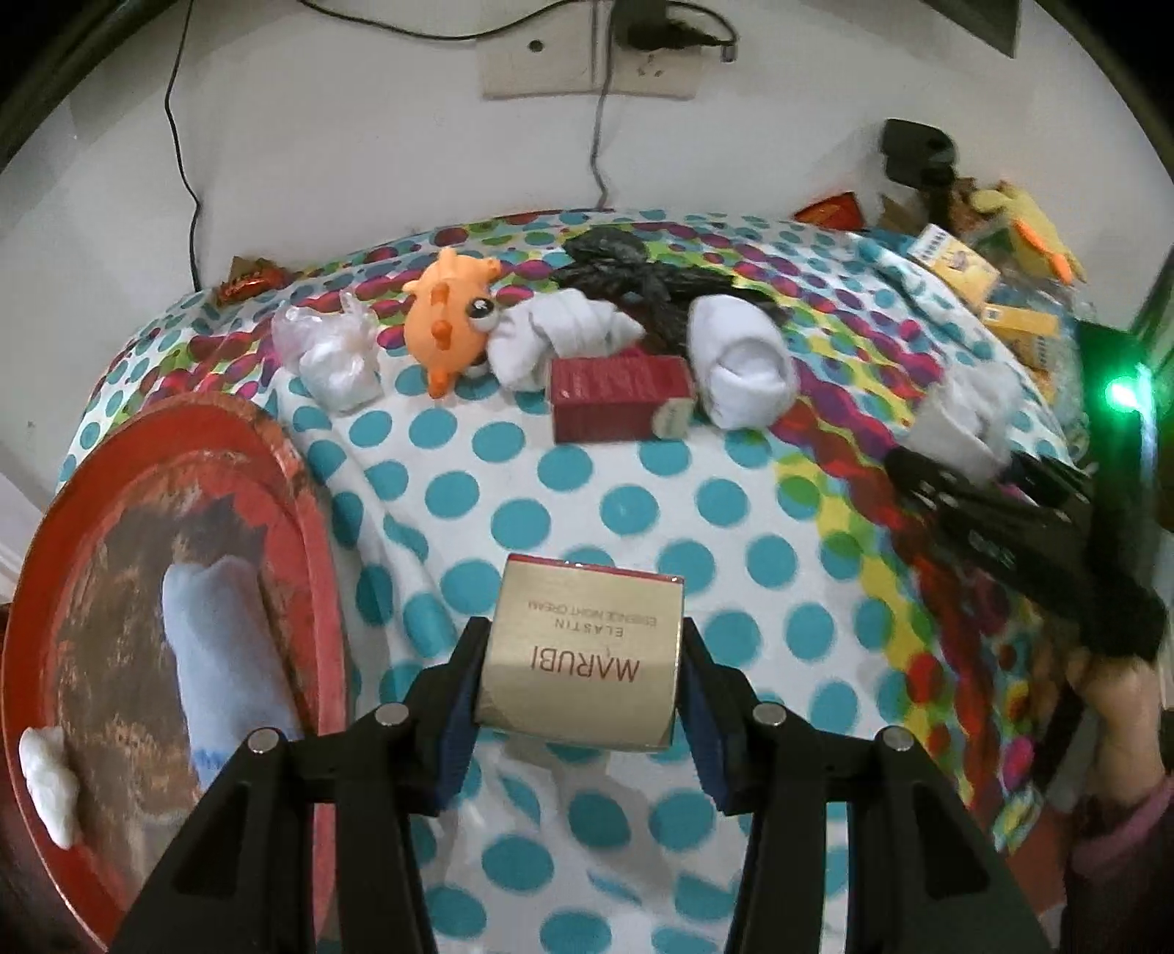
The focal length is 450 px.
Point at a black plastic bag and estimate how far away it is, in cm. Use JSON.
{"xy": [632, 272], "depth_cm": 22.6}
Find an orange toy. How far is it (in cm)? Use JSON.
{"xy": [448, 309], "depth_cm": 18.5}
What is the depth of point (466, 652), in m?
0.094
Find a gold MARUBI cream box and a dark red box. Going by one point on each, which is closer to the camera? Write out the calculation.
Gold MARUBI cream box: at (584, 654), depth ≈ 9.4 cm
Dark red box: at (617, 397), depth ≈ 18.4 cm
Compare the depths: 9.4 < 18.4
Closer to the camera: gold MARUBI cream box
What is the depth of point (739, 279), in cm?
28.5
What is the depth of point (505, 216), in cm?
32.5
